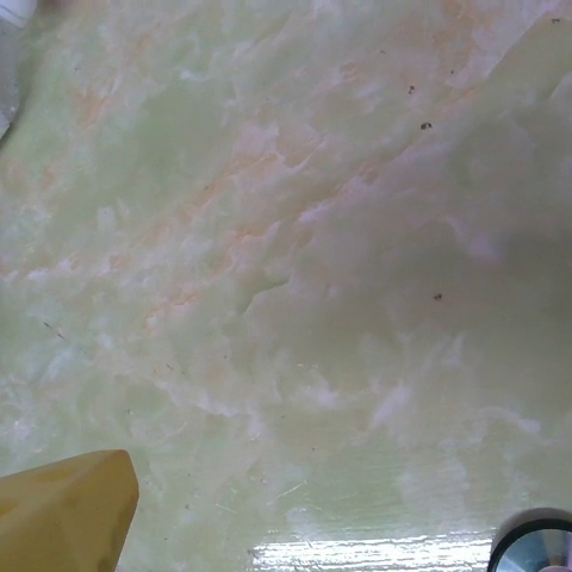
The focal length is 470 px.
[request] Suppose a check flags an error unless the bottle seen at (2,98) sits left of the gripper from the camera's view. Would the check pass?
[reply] yes
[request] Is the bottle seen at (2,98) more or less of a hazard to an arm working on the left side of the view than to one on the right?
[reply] more
